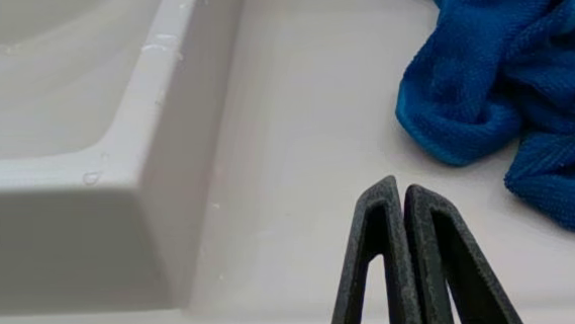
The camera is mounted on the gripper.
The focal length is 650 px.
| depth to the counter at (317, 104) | 0.328 meters. |
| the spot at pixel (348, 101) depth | 0.329 meters. |
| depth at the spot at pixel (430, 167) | 0.277 meters. |
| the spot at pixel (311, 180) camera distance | 0.278 meters. |
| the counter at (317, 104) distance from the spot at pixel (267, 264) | 0.112 meters. |
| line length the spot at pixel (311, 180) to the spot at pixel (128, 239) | 0.095 meters. |
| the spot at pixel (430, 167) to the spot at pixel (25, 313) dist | 0.165 meters. |
